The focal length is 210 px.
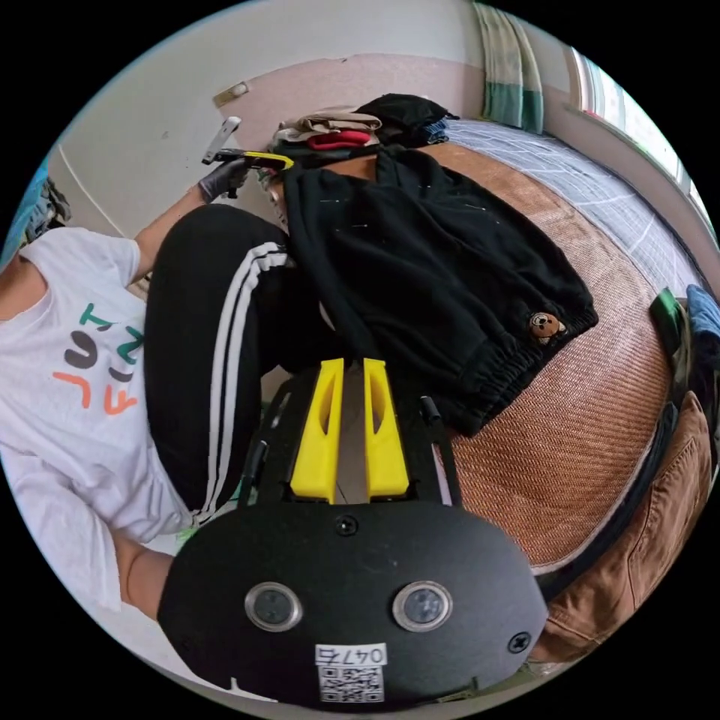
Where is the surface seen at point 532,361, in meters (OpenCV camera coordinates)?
(0.194, -0.005, 0.196)

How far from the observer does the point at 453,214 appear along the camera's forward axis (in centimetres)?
27.8

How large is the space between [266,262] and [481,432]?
0.345 m

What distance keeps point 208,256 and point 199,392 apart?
155 mm

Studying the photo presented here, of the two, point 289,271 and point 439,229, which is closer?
point 439,229

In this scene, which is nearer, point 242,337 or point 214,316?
point 214,316

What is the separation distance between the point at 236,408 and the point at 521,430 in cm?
35.3

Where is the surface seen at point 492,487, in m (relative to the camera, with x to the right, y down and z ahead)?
(0.135, 0.126, 0.173)

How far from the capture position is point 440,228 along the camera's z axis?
0.851 ft

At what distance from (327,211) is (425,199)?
190 millimetres

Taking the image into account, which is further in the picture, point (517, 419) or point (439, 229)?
point (439, 229)

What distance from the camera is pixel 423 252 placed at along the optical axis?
25.4cm

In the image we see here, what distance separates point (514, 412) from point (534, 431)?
3.2 centimetres

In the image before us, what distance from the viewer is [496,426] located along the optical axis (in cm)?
19.1

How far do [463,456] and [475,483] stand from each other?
0.109 ft

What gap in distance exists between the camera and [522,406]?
0.188 metres

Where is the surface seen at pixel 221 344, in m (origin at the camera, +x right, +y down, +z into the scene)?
(-0.172, -0.026, 0.220)

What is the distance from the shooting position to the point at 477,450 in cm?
19.1

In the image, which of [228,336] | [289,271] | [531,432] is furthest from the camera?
[289,271]

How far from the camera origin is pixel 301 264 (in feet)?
1.016

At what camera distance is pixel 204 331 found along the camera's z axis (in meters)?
0.194

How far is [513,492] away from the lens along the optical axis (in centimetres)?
16.3

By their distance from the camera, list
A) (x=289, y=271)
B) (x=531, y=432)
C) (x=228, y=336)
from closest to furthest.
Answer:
1. (x=531, y=432)
2. (x=228, y=336)
3. (x=289, y=271)
